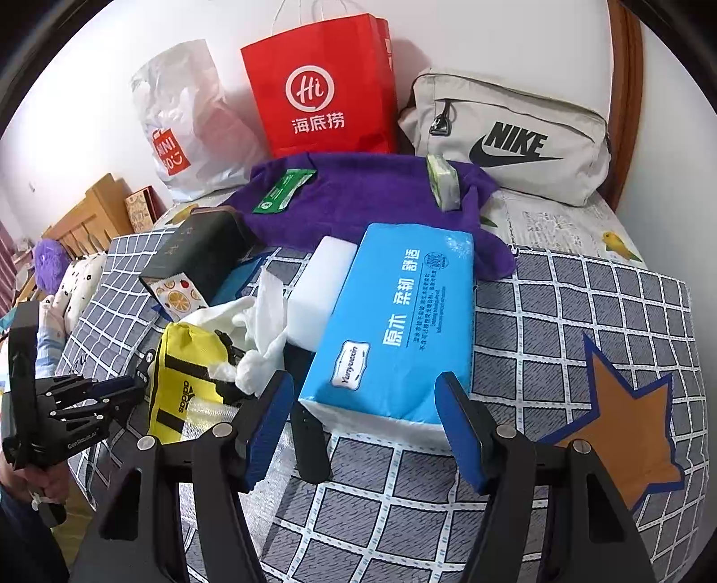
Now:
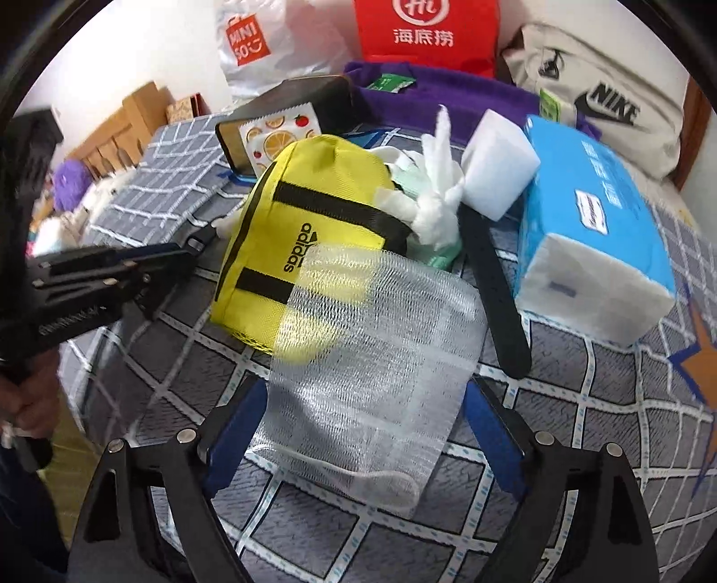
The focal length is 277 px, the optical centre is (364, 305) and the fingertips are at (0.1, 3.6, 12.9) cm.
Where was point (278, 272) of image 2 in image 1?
[176, 412]
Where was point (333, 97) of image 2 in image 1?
[217, 238]
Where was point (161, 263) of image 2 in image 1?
[124, 397]
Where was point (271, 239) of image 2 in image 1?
[170, 391]
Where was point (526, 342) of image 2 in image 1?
[327, 457]
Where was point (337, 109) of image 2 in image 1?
[227, 242]
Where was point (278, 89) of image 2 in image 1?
[179, 233]
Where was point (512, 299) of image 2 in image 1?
[319, 425]
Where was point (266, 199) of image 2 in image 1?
[162, 366]
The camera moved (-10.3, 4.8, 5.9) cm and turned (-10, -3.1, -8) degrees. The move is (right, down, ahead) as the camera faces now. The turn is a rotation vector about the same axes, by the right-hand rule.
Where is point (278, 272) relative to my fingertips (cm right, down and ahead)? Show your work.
Match in image 1: (176, 412)
Lens distortion: too large to triangulate
Depth by eye: about 12.4 cm
Right of the camera: about -4.0 cm
Down from the camera: about -1.5 cm
From the fingertips = (right, down, depth) - fingertips = (-4.0, -1.5, 12.4) - (0.1, 3.6, 12.9) = (-4.1, -5.1, -0.5) cm
Between the fingers? no
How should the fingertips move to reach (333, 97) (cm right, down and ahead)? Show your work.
Match in image 1: (217, 238)
Lens distortion: too large to triangulate
Depth by eye: about 19.6 cm
Right of the camera: about -2.8 cm
Down from the camera: about -18.7 cm
From the fingertips = (right, down, depth) - fingertips = (-2.8, -18.7, 19.6) - (0.1, 3.6, 12.9) = (-2.9, -22.3, 6.7) cm
Between the fingers? no
